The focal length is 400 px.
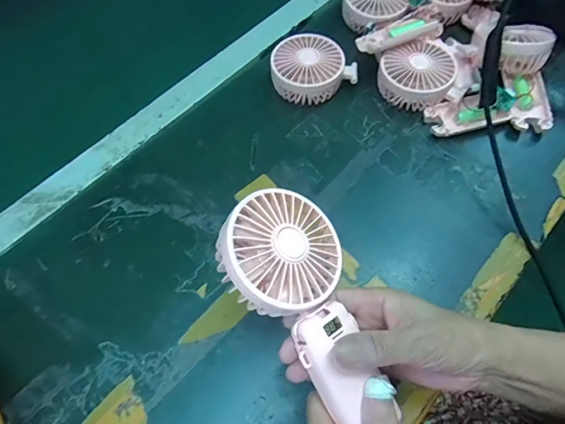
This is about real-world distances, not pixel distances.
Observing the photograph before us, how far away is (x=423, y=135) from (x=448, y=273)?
6.71 inches

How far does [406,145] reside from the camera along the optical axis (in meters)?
0.465

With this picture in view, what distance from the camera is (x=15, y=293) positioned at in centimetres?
38.7

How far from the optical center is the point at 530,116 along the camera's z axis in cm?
46.8

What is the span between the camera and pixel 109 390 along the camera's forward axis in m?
0.346

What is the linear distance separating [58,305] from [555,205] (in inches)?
20.47

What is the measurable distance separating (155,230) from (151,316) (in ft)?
0.295

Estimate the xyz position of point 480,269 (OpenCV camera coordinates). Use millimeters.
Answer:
(195, 56, 390)

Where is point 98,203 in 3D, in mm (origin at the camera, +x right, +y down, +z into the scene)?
(-200, -9, 431)

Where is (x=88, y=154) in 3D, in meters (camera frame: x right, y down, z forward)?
(-0.224, -0.067, 0.458)

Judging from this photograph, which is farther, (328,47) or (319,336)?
(328,47)

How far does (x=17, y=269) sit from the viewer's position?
399 millimetres

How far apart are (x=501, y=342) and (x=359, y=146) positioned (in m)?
0.263

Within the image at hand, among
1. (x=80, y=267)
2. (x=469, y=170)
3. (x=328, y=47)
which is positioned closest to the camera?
(x=80, y=267)

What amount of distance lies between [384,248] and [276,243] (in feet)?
0.581

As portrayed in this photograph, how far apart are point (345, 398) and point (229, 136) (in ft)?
1.063

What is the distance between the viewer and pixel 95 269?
1.308 feet

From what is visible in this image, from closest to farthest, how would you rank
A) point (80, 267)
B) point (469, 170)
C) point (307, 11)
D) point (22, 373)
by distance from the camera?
point (22, 373) < point (80, 267) < point (469, 170) < point (307, 11)

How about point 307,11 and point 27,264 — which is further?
point 307,11

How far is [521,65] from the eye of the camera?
47.2 cm

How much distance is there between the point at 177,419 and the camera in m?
0.335

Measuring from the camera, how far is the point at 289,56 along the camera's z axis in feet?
1.559
